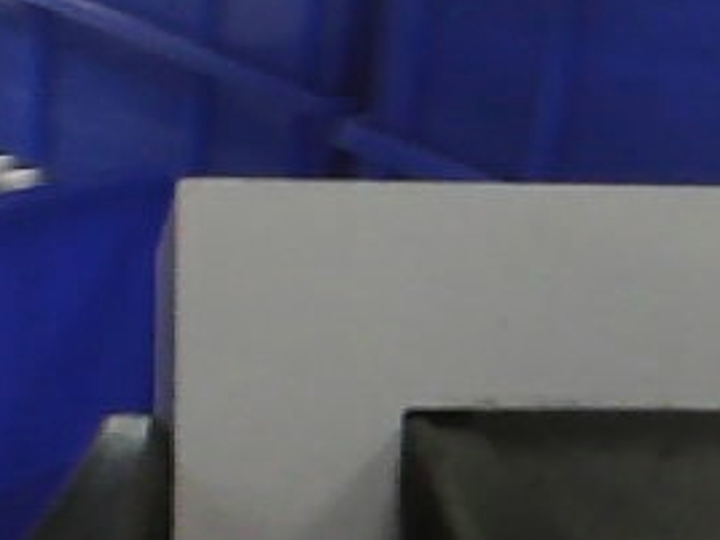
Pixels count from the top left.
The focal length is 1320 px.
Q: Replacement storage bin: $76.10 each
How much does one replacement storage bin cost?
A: One replacement storage bin costs $76.10.
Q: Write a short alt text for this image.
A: Blurry close-up of a pale grey squared object with a dark opening, in front of ridged blue surfaces.
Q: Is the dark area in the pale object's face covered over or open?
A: It looks open
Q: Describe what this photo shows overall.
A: A pale grey, flat-faced object with a squared corner fills much of the lower right, with a dark recess or opening in it. Behind it are blue surfaces with ridges and a slanting raised edge. A small dark shape with a lighter top is at the lower left, and the picture is rather blurry.
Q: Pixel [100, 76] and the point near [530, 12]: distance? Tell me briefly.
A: Around 412 millimeters.
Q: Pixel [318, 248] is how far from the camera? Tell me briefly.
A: 117 millimeters, roughly.
